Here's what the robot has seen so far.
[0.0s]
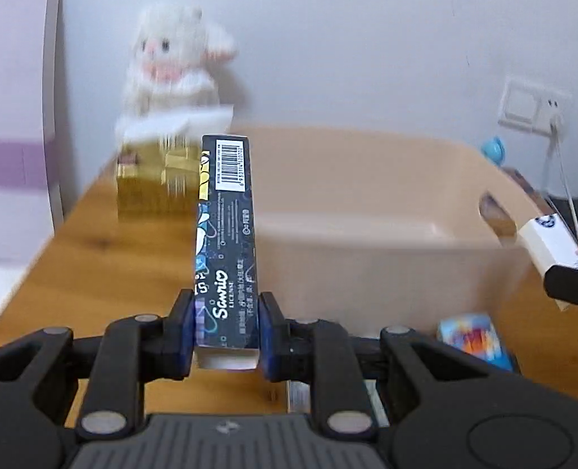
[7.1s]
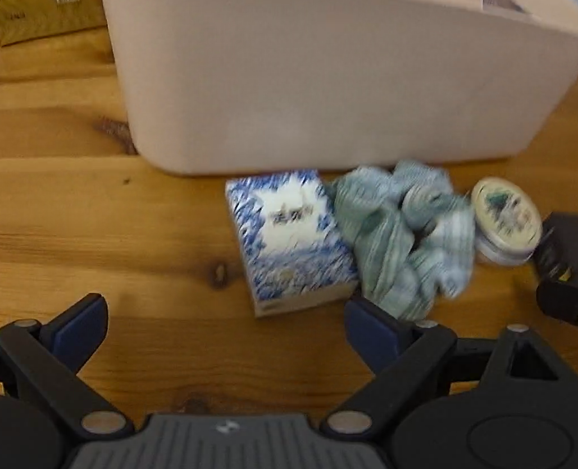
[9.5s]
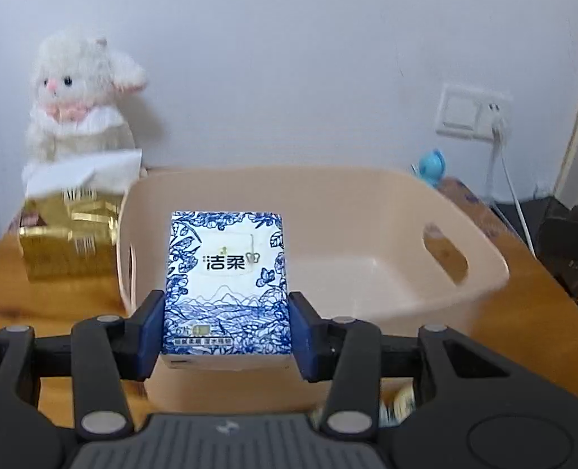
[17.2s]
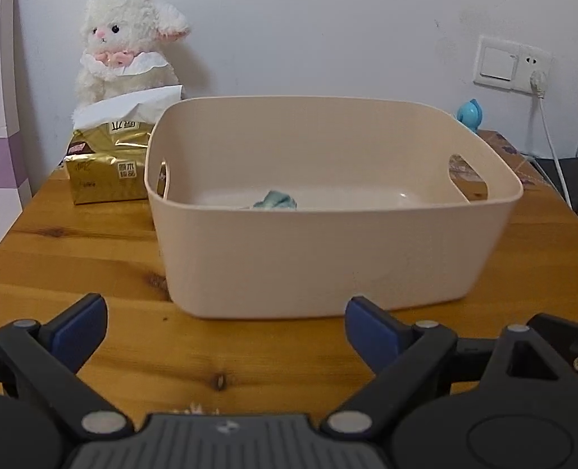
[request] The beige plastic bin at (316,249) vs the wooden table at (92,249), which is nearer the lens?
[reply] The beige plastic bin.
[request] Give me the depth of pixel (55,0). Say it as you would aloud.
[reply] Five hundred twenty-six millimetres.
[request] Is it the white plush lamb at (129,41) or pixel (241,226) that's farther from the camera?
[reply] The white plush lamb at (129,41).
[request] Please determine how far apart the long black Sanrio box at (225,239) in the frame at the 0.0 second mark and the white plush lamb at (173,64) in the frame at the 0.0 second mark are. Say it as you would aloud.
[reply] Four hundred fifty-nine millimetres.
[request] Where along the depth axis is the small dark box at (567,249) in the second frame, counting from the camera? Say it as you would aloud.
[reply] Two hundred millimetres.
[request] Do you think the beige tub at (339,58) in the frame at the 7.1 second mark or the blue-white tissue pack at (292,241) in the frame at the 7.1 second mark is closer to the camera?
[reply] The beige tub.
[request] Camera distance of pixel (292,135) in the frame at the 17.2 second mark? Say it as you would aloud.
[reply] Four hundred forty-five millimetres.
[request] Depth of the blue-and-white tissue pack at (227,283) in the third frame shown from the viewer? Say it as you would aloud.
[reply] One hundred fifty-two millimetres.
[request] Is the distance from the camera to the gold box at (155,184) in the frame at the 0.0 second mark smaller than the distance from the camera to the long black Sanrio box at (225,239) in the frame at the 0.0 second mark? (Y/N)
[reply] N.
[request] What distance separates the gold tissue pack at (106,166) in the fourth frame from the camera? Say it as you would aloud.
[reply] Four hundred twenty-two millimetres.
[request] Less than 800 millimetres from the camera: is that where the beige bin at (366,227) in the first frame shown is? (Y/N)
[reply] Y.
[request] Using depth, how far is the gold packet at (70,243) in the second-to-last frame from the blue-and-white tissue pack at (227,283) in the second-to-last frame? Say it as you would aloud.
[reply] Three hundred one millimetres.
